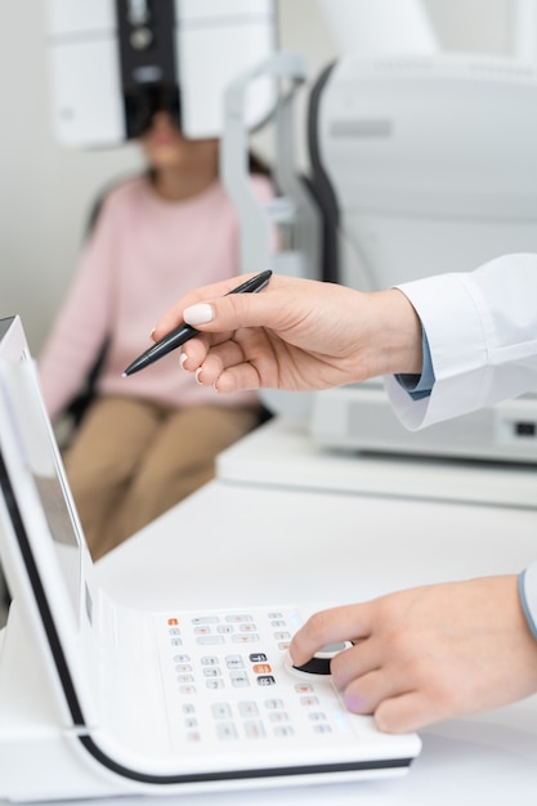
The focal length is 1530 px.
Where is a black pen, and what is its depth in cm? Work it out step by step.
Location: (188, 328)
Opposite edges: (124, 375), (271, 272)
Span in the image = √((271 − 124)² + (375 − 272)²) = 179 px
Real span ≈ 14.3 cm
Depth = focal length × real span ÷ span in the image = 1530 × 14.3 ÷ 179 = 122.2 cm
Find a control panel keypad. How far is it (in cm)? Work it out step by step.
Location: (241, 680)
Opposite edges: (161, 649), (349, 729)
Span in the image = √((349 − 161)² + (729 − 649)²) = 204 px
Real span ≈ 14.8 cm
Depth = focal length × real span ÷ span in the image = 1530 × 14.8 ÷ 204 = 111.0 cm
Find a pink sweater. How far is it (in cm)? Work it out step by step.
Location: (139, 292)
Opposite edges: (52, 419), (214, 184)
Span in the image = √((214 − 52)² + (419 − 184)²) = 285 px
Real span ≈ 47.7 cm
Depth = focal length × real span ÷ span in the image = 1530 × 47.7 ÷ 285 = 256.1 cm
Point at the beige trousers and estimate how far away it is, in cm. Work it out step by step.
Location: (143, 461)
Opposite edges: (76, 502), (254, 407)
Span in the image = √((254 − 76)² + (502 − 407)²) = 202 px
Real span ≈ 30.5 cm
Depth = focal length × real span ÷ span in the image = 1530 × 30.5 ÷ 202 = 231.0 cm
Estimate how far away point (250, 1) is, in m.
1.832
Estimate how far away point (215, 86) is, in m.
1.872
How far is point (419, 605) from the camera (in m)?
1.103
